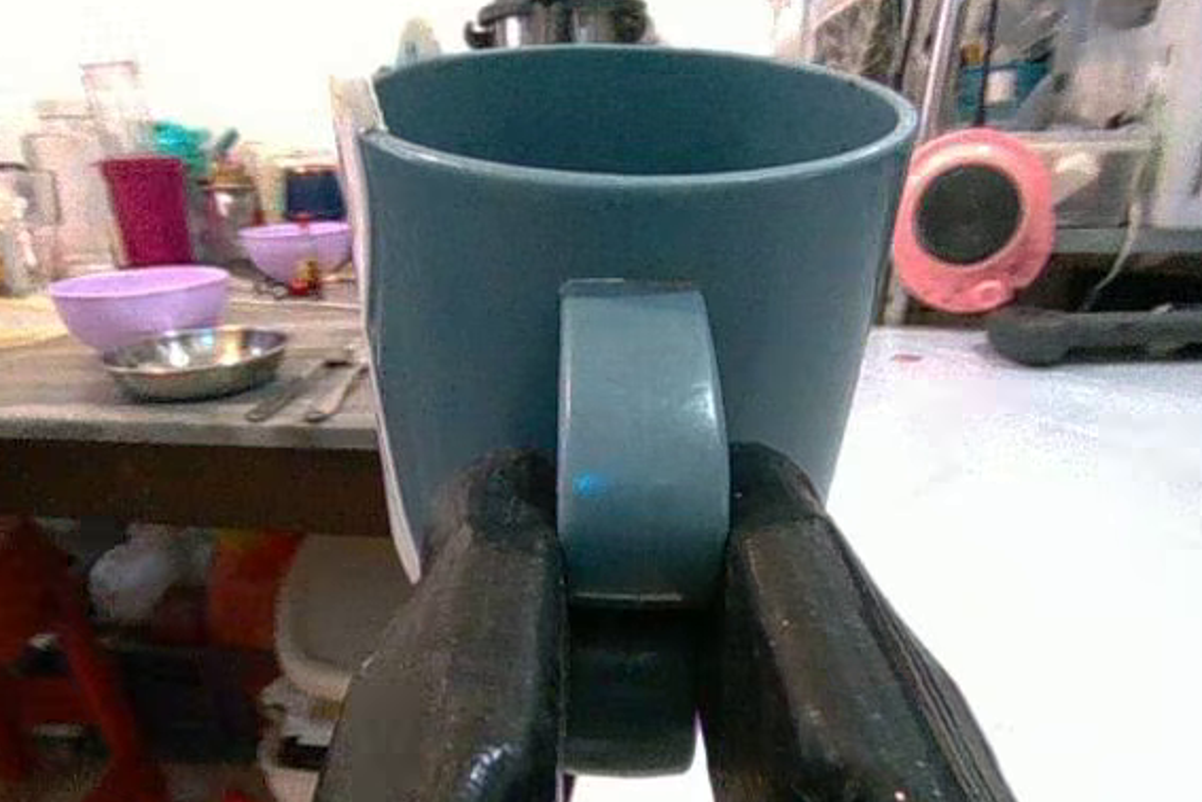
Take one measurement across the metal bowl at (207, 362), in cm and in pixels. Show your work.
Real size ≈ 11.4 cm
Edge pixels: (113, 375), (283, 353)
Size in pixels = sqrt((283 - 113)^2 + (375 - 353)^2) = 171 px
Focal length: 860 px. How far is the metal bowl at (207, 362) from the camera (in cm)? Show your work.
Distance = focal length * real size / size in pixels = 860 * 11.4 / 171 = 57.3 cm
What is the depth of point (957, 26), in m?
0.729
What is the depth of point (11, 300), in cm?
90.1
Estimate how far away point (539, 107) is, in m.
0.155
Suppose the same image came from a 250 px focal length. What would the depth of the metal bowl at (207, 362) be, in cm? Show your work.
Distance = focal length * real size / size in pixels = 250 * 11.4 / 171 = 16.7 cm
